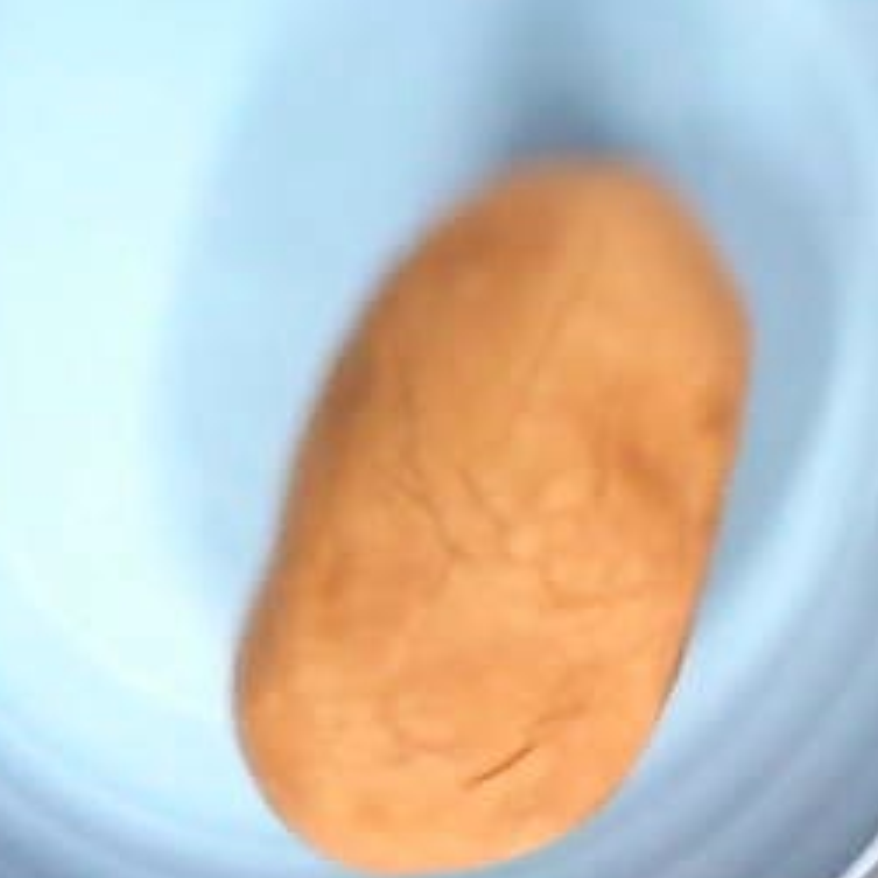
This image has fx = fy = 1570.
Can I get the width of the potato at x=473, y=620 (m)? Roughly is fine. 0.05 meters.
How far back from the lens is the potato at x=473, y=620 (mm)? 176 millimeters.
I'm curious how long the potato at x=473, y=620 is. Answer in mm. 86 millimeters.
